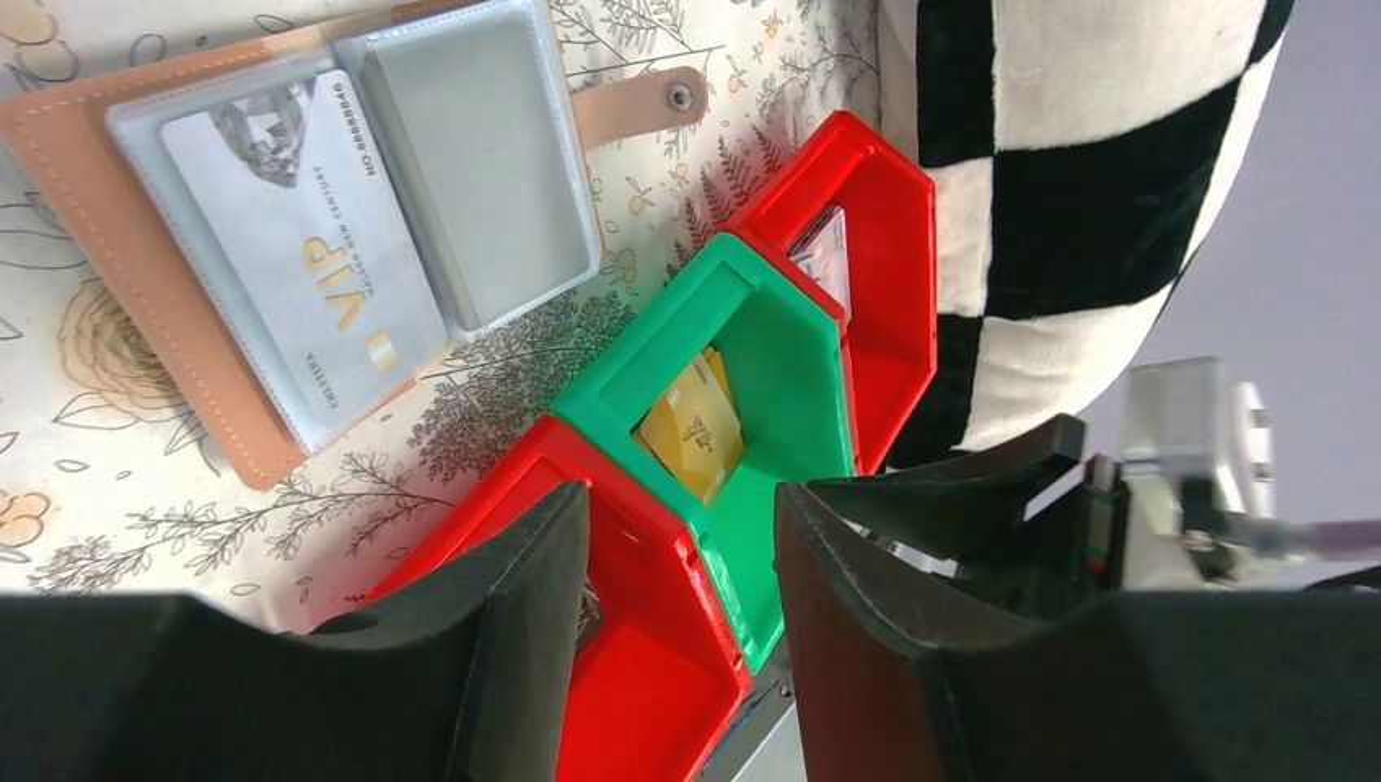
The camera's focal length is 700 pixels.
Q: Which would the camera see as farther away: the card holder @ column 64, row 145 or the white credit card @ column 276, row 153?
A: white credit card
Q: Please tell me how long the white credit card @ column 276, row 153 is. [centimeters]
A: 8.7
